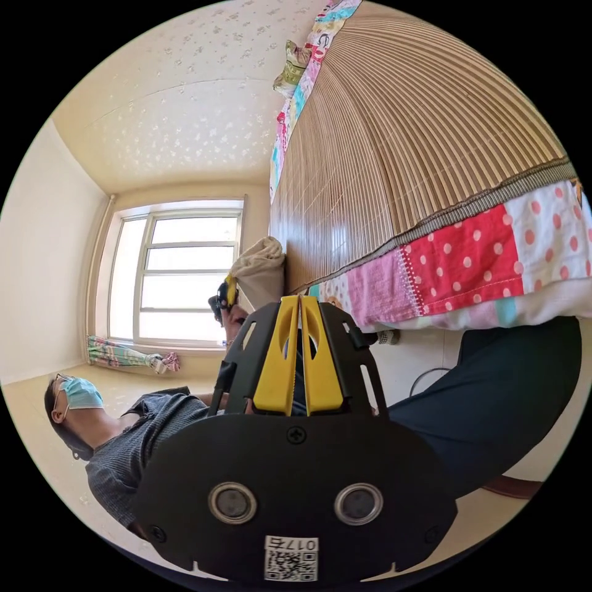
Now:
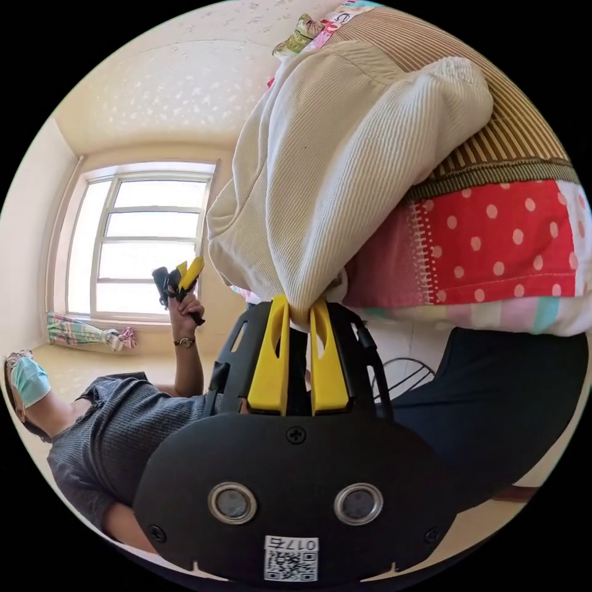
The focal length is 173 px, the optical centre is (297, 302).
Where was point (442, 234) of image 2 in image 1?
[419, 268]
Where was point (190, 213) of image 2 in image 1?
[225, 246]
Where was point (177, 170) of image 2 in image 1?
[208, 207]
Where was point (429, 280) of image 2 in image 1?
[417, 299]
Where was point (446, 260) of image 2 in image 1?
[424, 284]
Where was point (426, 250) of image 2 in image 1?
[411, 279]
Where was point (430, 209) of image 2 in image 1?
[409, 252]
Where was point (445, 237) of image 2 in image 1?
[421, 270]
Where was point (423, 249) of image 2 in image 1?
[409, 279]
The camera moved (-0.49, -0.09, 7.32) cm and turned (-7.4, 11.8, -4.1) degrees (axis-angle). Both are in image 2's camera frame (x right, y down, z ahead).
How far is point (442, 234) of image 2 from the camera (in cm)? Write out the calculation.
Match in image 1: (419, 268)
Lens distortion: too large to triangulate
Depth by eye: about 8.4 cm
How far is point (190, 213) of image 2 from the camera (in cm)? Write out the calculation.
Match in image 1: (225, 246)
Lens distortion: too large to triangulate
Depth by eye: about 160.0 cm
